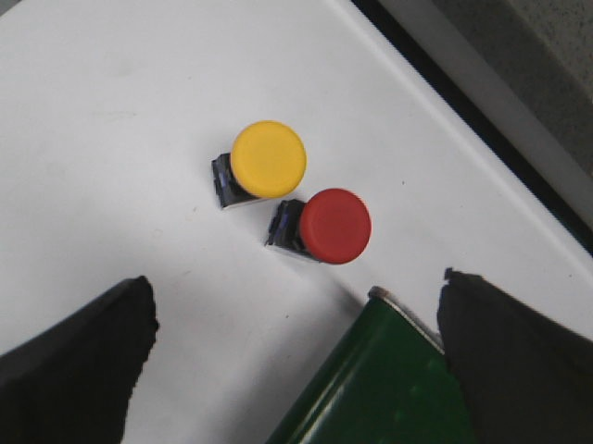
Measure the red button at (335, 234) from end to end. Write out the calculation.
Real span ≈ 3.7 cm
Opposite edges: (335, 189), (335, 263)
Apparent span = 263 - 189 = 74 px
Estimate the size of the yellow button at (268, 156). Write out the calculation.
Real span ≈ 3.8 cm
Opposite edges: (268, 121), (268, 197)
Apparent span = 197 - 121 = 76 px
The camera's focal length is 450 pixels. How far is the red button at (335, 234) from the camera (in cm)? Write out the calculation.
Depth = focal length × real span / apparent span = 450 × 3.7 / 74 = 22.5 cm
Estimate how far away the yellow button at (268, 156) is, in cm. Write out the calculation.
Depth = focal length × real span / apparent span = 450 × 3.8 / 76 = 22.5 cm
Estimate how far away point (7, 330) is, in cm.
24.1
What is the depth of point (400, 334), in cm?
23.6
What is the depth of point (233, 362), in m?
0.27
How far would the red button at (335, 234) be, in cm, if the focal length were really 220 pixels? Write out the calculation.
Depth = focal length × real span / apparent span = 220 × 3.7 / 74 = 11.0 cm
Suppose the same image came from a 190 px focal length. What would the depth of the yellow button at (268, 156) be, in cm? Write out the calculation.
Depth = focal length × real span / apparent span = 190 × 3.8 / 76 = 9.5 cm
